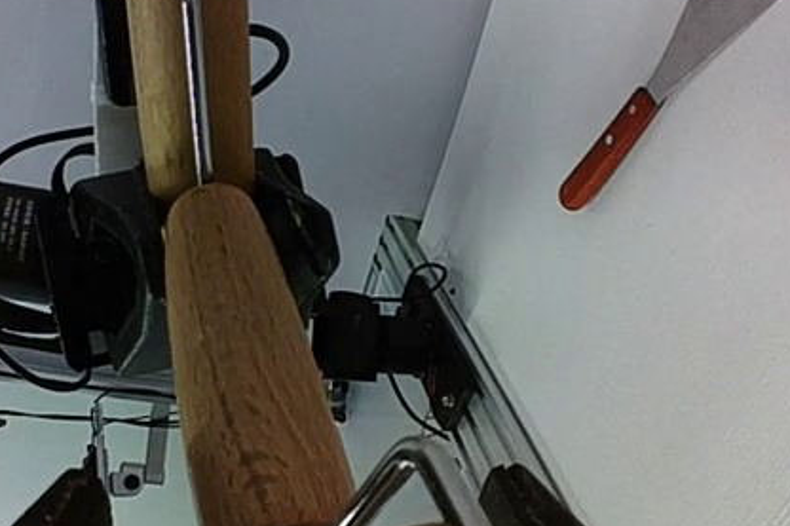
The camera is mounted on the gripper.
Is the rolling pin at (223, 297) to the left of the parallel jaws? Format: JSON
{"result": true}
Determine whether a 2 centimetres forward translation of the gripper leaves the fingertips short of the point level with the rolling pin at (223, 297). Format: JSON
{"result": true}
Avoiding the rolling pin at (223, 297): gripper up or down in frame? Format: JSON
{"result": "down"}
